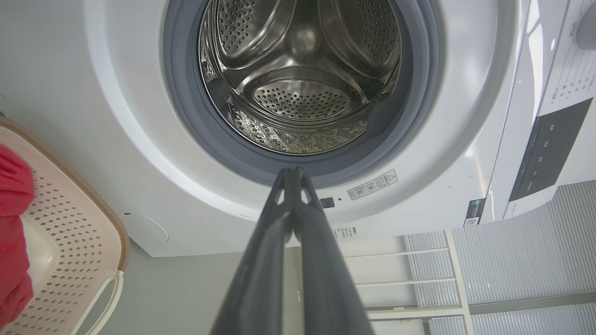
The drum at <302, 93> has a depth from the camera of 28 inches.
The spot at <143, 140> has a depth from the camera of 14 inches.
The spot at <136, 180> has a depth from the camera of 15 inches.
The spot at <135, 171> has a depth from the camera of 15 inches.
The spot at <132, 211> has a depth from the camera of 17 inches.
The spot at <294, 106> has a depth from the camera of 29 inches.
